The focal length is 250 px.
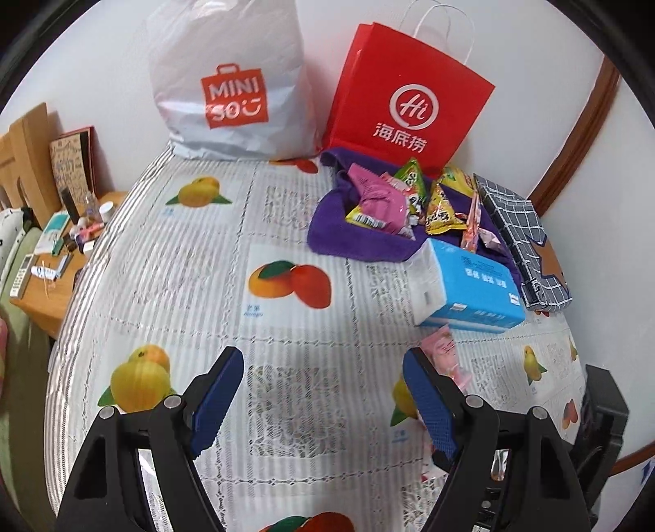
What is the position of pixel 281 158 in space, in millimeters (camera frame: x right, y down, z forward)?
(-68, -204, 368)

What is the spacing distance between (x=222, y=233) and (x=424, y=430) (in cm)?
28.8

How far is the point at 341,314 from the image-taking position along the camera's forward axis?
0.795ft

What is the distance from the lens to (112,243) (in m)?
0.21

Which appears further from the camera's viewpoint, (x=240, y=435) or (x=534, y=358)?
(x=534, y=358)

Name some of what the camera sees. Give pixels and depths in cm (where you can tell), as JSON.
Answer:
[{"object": "cluttered wooden side table", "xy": [61, 254]}, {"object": "purple cloth", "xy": [348, 242], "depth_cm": 27.3}, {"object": "checked fabric box", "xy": [523, 237]}, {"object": "pink packet", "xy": [443, 356], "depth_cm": 22.0}, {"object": "white shopping bag", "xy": [229, 82], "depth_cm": 23.3}, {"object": "red paper bag", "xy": [405, 94], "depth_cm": 29.7}]

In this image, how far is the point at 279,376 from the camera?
0.19 metres

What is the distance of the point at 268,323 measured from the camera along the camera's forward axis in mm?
216

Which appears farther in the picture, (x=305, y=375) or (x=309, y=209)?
(x=309, y=209)

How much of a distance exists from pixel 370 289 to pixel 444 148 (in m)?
0.32

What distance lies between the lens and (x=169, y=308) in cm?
19.5

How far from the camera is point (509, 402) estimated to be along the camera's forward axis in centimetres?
22.6

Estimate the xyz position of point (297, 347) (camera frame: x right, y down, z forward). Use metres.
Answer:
(-0.022, 0.054, 0.211)

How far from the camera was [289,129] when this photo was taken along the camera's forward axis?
0.32 meters

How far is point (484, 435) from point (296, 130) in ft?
1.31

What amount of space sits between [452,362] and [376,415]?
0.09 metres

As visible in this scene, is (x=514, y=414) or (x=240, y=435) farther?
(x=240, y=435)

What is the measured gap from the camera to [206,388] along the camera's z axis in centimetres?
7.7
